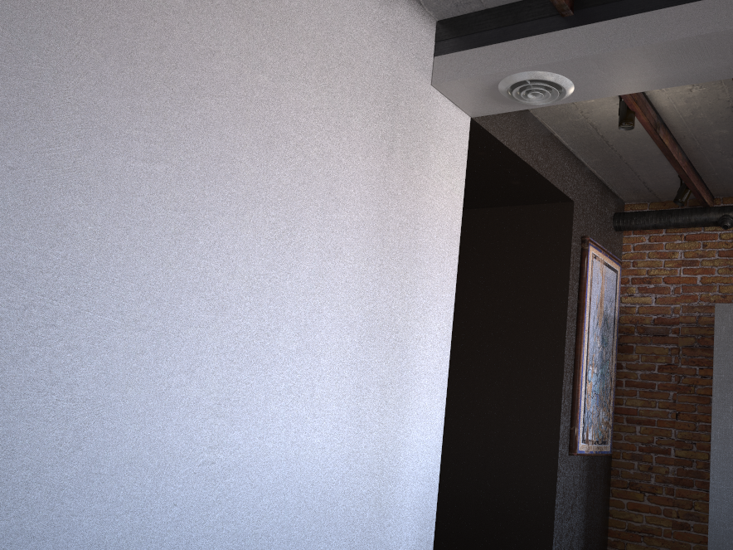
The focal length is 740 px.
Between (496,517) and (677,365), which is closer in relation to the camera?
(496,517)

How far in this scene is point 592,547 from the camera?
5.10 m

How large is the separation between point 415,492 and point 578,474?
210 cm

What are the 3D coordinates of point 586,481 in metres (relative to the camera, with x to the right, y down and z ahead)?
(1.52, 1.42, 5.02)

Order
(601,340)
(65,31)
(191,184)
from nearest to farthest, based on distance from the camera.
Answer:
1. (65,31)
2. (191,184)
3. (601,340)

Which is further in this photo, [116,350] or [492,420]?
[492,420]

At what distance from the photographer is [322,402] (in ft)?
8.85

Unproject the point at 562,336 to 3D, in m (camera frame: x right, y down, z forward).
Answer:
(1.27, 0.40, 4.74)

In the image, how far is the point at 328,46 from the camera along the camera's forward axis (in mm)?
2762

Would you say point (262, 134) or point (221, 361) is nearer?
point (221, 361)

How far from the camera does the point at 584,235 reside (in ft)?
16.5

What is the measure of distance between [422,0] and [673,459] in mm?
3765

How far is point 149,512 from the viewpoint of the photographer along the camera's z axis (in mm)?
2072

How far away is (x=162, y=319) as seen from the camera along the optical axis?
6.95ft

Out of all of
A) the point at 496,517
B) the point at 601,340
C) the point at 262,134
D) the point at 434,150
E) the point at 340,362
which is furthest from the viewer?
the point at 601,340

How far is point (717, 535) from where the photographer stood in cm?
436

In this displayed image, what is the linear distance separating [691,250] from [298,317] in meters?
3.93

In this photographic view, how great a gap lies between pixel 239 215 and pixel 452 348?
121 inches

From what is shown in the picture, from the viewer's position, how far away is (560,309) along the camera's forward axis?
4.79 meters

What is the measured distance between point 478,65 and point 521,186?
5.15 ft

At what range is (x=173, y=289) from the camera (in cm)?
215

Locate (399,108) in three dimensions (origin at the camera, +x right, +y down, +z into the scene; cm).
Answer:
(14, -71, 315)

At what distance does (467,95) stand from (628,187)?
248cm
